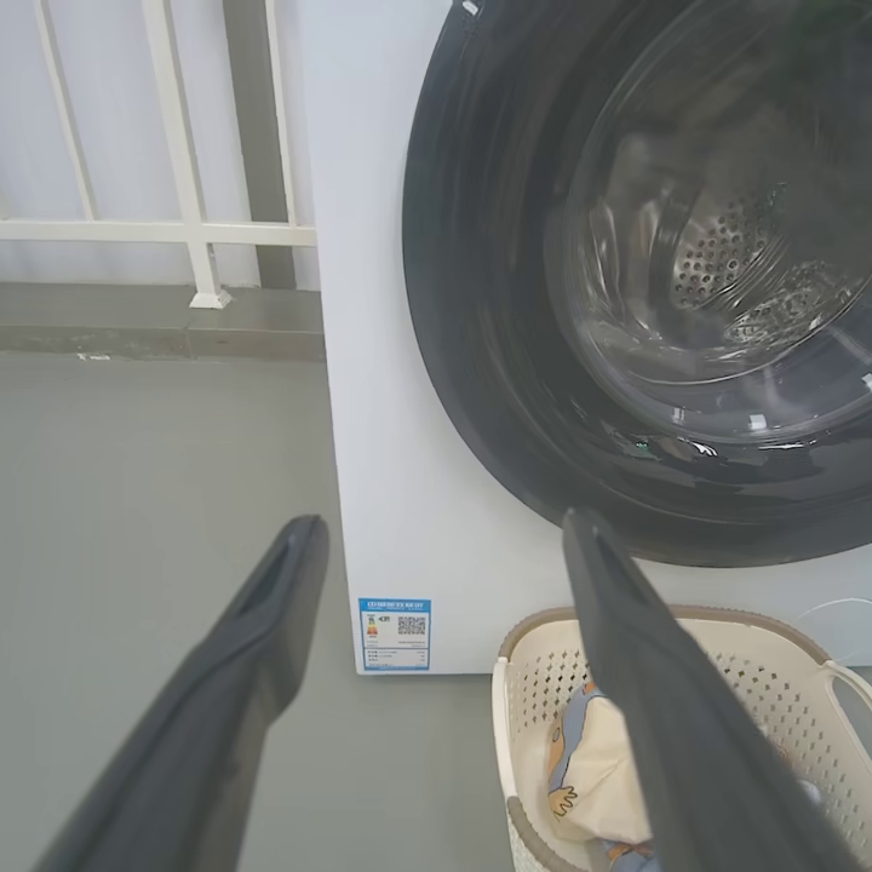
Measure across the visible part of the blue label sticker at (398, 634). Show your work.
Real size ≈ 6.1 cm
Edge pixels: (361, 634), (430, 634)
Apparent size = 430 - 361 = 69 px
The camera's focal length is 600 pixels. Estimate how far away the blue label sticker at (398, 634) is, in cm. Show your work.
Distance = focal length × real size / apparent size = 600 × 6.1 / 69 = 53.0 cm
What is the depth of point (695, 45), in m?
0.332
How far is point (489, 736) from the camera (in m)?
0.542
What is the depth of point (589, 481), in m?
0.419
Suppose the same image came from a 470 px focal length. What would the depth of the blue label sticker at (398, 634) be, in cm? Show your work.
Distance = focal length × real size / apparent size = 470 × 6.1 / 69 = 41.6 cm
